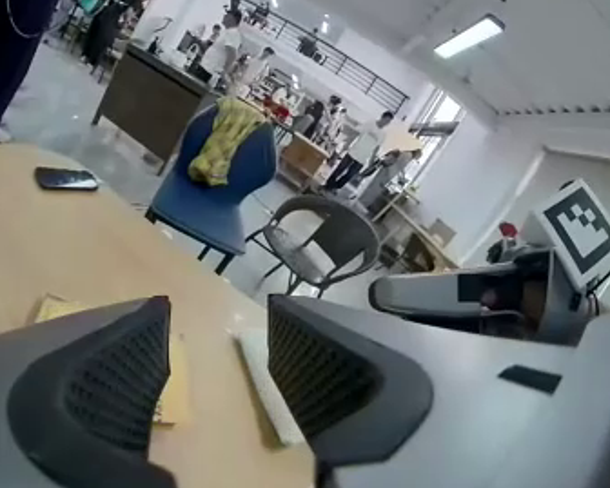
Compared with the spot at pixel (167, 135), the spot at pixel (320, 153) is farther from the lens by 2.23 m.
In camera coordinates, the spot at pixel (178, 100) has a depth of 1.49 m.
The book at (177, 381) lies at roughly 0.39 m from the camera.
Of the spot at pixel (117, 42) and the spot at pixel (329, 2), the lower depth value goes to the spot at pixel (117, 42).
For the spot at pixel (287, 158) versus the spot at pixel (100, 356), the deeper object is the spot at pixel (287, 158).
